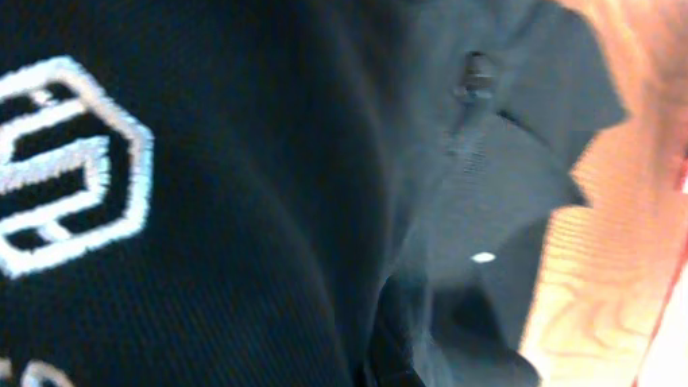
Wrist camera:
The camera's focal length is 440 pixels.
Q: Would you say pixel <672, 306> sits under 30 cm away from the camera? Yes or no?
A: No.
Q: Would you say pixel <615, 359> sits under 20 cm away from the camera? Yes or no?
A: No.
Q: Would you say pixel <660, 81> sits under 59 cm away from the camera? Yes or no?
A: Yes.
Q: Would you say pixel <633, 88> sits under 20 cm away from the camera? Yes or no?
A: No.
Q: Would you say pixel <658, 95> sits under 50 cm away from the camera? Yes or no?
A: Yes.
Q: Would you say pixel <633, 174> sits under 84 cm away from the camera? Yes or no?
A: Yes.
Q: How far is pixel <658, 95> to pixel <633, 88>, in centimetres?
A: Roughly 6.1 cm.
